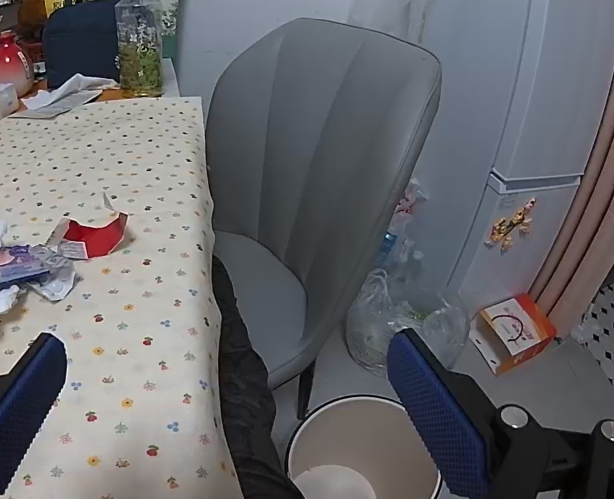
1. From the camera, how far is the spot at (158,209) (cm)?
Its depth is about 40 cm.
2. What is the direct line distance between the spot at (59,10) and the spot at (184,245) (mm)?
I'd say 645 mm.
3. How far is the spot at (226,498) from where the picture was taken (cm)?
The camera is 22 cm from the spot at (226,498).
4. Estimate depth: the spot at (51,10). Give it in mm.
I'd say 690 mm.
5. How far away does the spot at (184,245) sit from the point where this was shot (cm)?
It's 37 cm away.
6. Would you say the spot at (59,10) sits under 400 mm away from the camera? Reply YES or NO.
NO
